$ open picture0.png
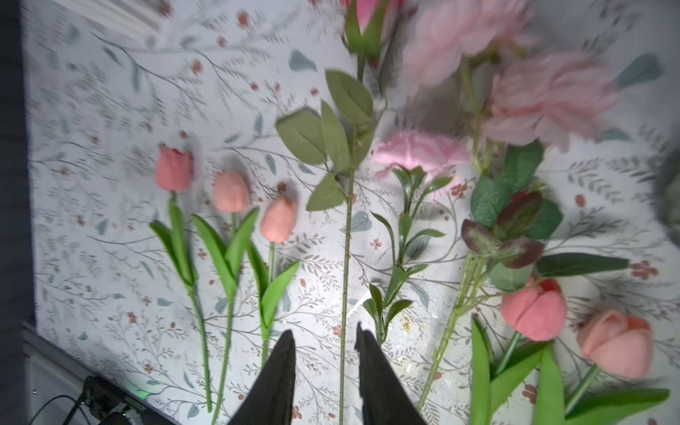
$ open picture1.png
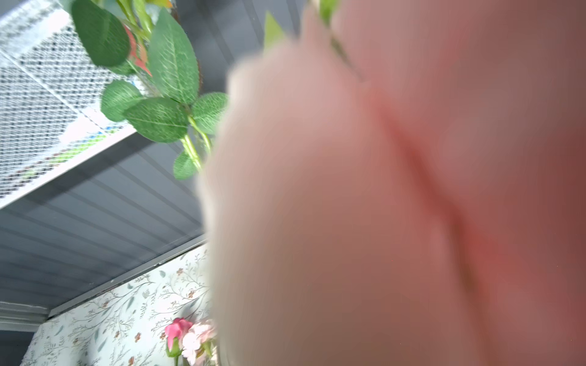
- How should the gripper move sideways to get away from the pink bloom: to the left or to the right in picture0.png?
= left
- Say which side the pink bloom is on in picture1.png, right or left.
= left
